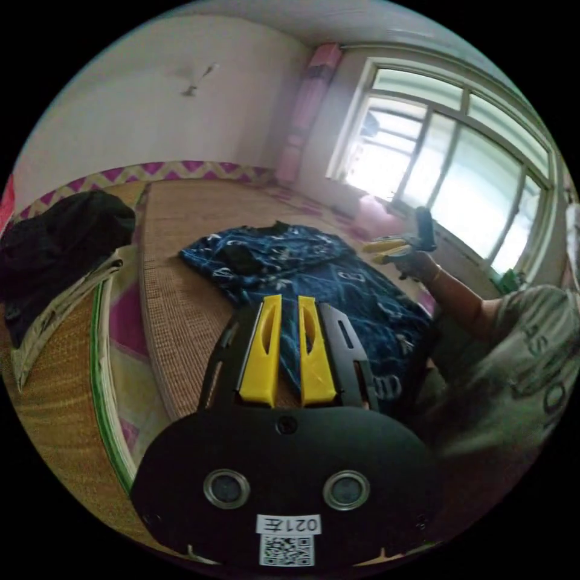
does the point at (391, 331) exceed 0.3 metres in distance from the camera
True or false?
True.
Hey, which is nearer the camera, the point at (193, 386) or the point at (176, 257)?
point at (193, 386)
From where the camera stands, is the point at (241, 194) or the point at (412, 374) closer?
point at (412, 374)
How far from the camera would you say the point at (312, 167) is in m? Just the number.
1.772
